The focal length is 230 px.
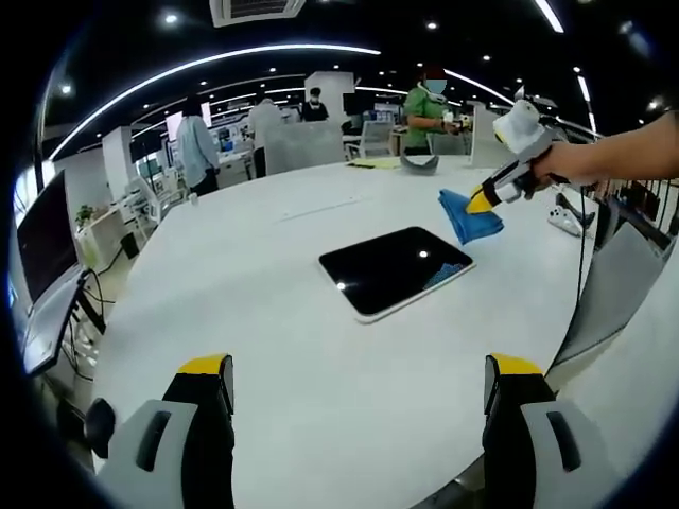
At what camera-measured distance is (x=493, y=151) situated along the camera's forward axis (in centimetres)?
107.7

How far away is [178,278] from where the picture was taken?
0.363 meters

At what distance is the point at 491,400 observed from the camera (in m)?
0.066

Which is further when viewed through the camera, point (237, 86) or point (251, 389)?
point (237, 86)

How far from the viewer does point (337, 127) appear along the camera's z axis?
117.9cm

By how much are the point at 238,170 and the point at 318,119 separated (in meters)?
2.409

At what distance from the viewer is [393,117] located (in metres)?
5.043

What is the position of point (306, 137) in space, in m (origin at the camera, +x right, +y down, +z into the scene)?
(-0.266, -0.699, 1.117)

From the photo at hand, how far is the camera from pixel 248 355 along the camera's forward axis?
9.22 inches

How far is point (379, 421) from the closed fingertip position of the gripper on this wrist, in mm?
115

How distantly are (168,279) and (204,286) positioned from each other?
5.18 inches

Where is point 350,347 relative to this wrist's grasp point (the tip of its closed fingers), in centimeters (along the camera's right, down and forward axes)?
(0.0, 5.0, 12.2)

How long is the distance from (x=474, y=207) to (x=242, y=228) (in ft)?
1.728

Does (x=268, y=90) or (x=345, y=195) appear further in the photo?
(x=268, y=90)

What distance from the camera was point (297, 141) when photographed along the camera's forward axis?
43.49 inches

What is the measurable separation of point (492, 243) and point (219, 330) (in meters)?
0.533

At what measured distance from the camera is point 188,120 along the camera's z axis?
4.762 ft

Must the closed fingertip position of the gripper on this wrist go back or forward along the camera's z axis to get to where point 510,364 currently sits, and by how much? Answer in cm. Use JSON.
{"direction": "back", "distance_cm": 4.8}

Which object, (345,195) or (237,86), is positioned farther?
(237,86)

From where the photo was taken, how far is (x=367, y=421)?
172mm

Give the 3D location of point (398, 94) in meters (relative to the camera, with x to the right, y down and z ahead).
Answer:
(1.339, -4.873, 5.186)

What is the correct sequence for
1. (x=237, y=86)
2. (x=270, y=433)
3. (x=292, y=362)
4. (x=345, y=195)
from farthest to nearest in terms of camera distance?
(x=237, y=86), (x=345, y=195), (x=292, y=362), (x=270, y=433)

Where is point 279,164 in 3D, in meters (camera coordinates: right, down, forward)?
(-0.401, -0.522, 1.101)

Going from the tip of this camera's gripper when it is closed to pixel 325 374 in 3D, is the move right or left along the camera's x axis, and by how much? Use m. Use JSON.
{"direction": "left", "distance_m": 0.027}

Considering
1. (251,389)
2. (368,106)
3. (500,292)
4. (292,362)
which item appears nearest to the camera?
(251,389)

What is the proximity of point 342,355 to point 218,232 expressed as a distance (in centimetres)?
48.8

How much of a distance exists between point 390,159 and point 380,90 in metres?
5.985
